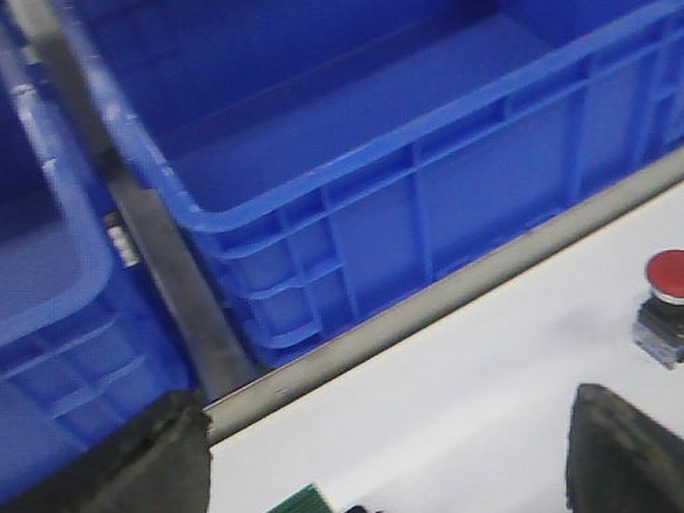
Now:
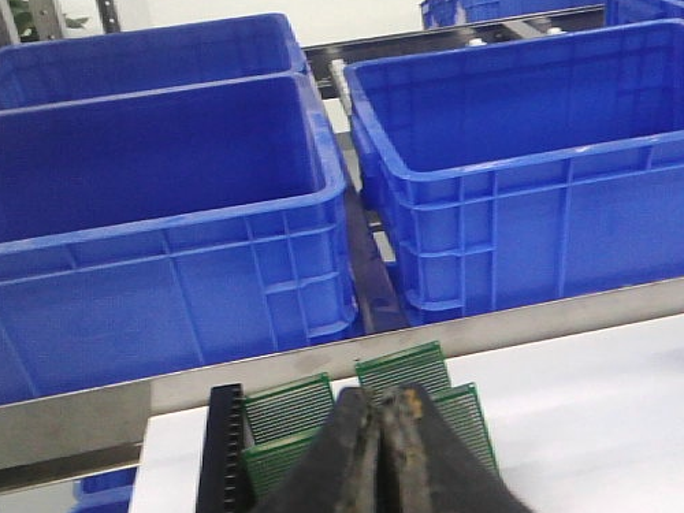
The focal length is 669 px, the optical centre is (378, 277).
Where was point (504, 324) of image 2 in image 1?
[372, 331]
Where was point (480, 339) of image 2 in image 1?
[349, 355]
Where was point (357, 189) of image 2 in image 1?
hidden
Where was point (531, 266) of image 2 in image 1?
[390, 260]
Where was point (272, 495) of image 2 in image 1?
on the gripper
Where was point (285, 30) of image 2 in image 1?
out of view
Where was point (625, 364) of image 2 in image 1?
[519, 347]
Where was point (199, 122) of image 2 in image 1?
out of view
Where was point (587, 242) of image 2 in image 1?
[449, 214]
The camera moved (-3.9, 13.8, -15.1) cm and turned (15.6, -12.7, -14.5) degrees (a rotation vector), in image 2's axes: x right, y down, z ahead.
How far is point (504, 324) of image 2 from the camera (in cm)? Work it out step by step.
Match in image 1: (372, 331)
Lens distortion: small
Corrected for the turn = (372, 331) rotated by (-15.6, 12.7, 14.5) degrees = (487, 542)
Disparity in y = 542 - 324 = 218 px
Pixels from centre = 542 - 277 = 265 px
Depth = (focal length × move down - pixels from centre × move ahead) / disparity = (669 × 13.8 - 265 × (-15.1)) / 218 = (9232.2 - (-4001.5)) / 218 = 13233.7 / 218 = 60.7 cm
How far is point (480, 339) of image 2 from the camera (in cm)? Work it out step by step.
Match in image 1: (349, 355)
Lens distortion: small
Corrected for the turn = (349, 355) rotated by (-15.6, 12.7, 14.5) degrees = (456, 560)
Disparity in y = 560 - 339 = 221 px
Pixels from centre = 560 - 277 = 283 px
Depth = (focal length × move down - pixels from centre × move ahead) / disparity = (669 × 13.8 - 283 × (-15.1)) / 221 = (9232.2 - (-4273.3)) / 221 = 13505.5 / 221 = 61.1 cm
